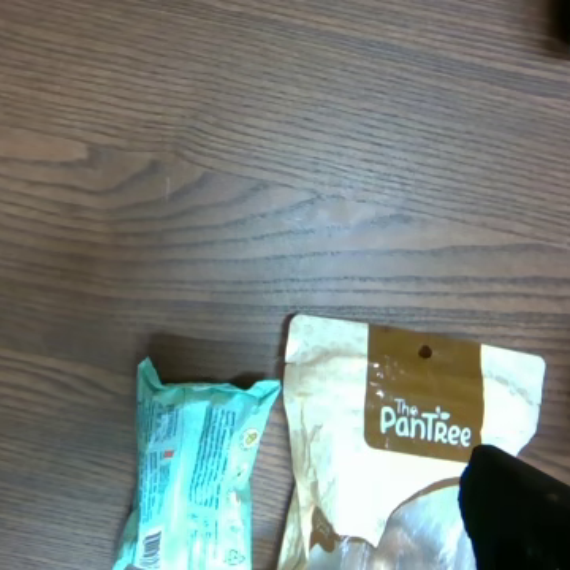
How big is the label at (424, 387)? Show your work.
Actual size ≈ 6.5 cm
Edge pixels: (417, 455), (430, 337)
Apparent size = √((430 - 417)² + (455 - 337)²) = 119 px
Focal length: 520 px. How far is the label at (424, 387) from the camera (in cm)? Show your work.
Depth = focal length × actual size / apparent size = 520 × 6.5 / 119 = 28.4 cm
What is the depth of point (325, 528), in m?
0.277
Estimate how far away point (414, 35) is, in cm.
28.6
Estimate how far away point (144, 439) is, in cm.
26.8
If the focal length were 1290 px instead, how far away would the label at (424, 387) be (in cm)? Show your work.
Depth = focal length × actual size / apparent size = 1290 × 6.5 / 119 = 70.5 cm
